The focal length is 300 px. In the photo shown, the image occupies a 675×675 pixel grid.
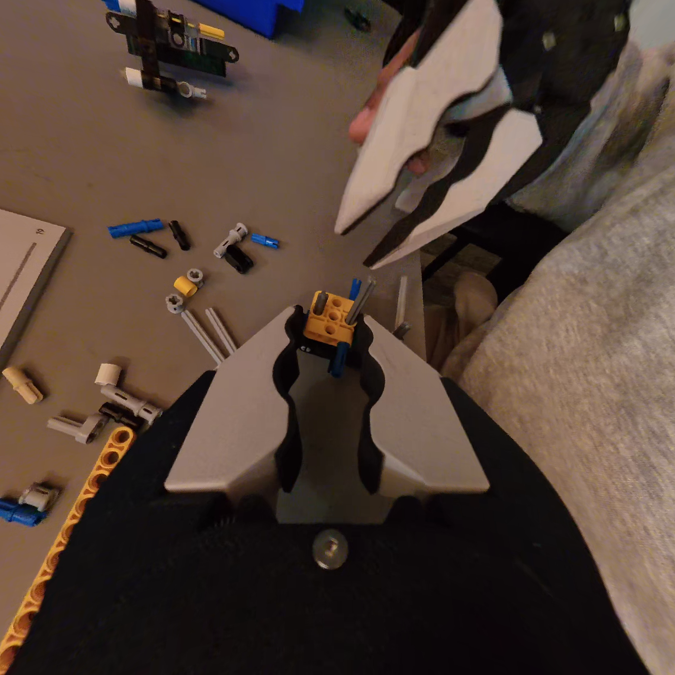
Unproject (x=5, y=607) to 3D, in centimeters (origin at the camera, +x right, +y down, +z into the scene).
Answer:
(-10.7, 8.7, 9.4)

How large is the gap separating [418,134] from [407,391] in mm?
105

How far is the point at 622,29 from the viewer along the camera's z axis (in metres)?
0.139

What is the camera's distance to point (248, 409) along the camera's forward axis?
81mm

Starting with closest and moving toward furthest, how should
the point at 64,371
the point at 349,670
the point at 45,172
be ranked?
1. the point at 349,670
2. the point at 64,371
3. the point at 45,172

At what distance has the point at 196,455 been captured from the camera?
6.9 cm

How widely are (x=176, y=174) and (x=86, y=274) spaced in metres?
0.078

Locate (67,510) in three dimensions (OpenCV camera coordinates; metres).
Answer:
(-0.099, 0.063, 0.108)

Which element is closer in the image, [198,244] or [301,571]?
[301,571]

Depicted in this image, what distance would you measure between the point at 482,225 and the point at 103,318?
0.296m

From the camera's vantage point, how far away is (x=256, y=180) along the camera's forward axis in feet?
0.644

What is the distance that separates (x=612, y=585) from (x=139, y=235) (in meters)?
0.268

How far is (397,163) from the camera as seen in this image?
0.124 m

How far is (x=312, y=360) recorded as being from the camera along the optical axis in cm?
16.5

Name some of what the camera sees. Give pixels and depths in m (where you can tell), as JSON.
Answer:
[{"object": "long orange beam", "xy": [95, 485]}, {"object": "black sub-assembly", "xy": [168, 45], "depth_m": 0.187}, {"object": "grey axle", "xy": [359, 300], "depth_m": 0.130}, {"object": "small yellow lego block", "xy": [329, 322], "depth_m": 0.142}, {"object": "grey sleeve", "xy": [577, 373], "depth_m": 0.164}]

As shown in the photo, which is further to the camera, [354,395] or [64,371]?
[354,395]

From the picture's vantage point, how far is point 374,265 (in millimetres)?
148

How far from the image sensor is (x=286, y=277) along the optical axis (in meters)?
0.179
